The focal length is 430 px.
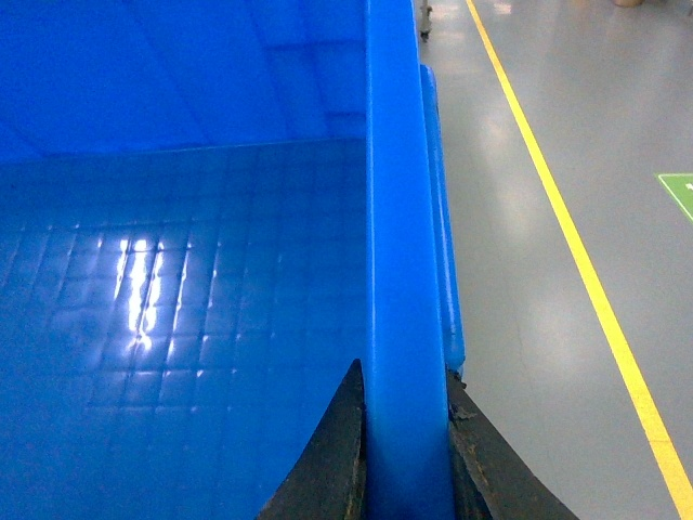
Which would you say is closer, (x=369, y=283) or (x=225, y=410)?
(x=369, y=283)

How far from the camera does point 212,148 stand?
328 mm

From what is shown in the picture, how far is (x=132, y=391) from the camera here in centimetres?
25.7

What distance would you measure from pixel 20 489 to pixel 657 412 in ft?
4.698

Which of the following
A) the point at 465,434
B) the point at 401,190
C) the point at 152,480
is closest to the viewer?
the point at 465,434

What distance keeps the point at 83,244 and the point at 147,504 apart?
7.30 inches

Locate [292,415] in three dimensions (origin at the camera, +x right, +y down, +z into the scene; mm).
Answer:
(-33, 80, 238)

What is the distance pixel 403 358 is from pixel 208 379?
20.1 centimetres

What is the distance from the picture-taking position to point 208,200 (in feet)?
1.019

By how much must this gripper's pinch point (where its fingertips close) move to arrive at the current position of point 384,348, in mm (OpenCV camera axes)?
(-3, -8, -17)

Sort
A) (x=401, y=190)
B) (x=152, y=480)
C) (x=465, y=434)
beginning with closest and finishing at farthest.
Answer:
(x=465, y=434) < (x=401, y=190) < (x=152, y=480)

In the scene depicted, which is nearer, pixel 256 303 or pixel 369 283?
pixel 369 283

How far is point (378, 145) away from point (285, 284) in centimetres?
18.1

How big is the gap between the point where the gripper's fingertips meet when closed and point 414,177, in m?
0.046

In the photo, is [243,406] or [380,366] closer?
[380,366]

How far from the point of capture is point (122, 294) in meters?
0.288

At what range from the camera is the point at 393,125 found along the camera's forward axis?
0.111 metres

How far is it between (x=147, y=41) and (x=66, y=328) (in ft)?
0.605

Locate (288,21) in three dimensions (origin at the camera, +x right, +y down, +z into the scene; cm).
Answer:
(-3.4, -12.9, 22.6)

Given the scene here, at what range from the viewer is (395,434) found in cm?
7.6

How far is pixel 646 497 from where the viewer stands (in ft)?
3.498

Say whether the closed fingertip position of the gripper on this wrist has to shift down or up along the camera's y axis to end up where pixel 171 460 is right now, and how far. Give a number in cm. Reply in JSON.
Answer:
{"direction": "down", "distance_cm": 8.1}

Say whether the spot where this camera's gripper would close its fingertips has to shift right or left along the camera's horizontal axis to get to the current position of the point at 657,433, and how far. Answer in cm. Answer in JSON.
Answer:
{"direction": "right", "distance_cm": 80.7}

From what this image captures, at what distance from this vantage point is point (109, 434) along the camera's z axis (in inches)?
9.70

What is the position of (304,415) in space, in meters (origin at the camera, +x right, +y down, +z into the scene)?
(-0.027, 0.079, 0.237)

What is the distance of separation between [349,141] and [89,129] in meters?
0.189

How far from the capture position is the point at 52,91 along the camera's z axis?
0.921ft
